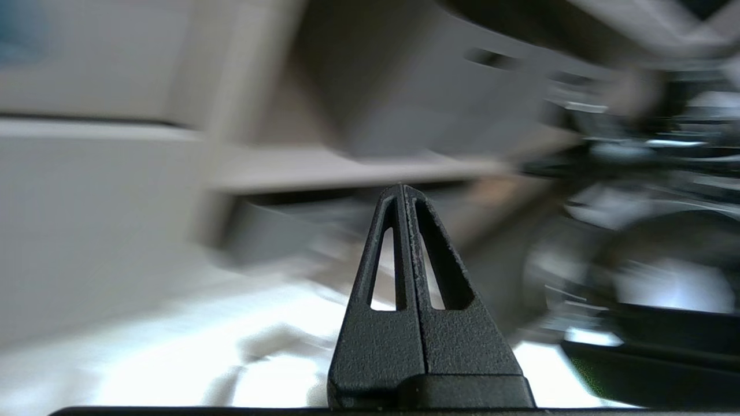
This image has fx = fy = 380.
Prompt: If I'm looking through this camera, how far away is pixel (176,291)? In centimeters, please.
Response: Roughly 70.3 cm.

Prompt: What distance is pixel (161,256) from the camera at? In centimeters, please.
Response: Roughly 57.5 cm from the viewpoint.

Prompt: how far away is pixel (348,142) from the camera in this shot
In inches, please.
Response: It's 27.5 in away.

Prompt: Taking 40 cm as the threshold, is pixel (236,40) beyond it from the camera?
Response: No

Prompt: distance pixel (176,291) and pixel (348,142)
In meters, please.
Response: I get 0.423 m.

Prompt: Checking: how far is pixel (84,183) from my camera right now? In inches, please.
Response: Pixel (84,183) sits about 15.4 in away.

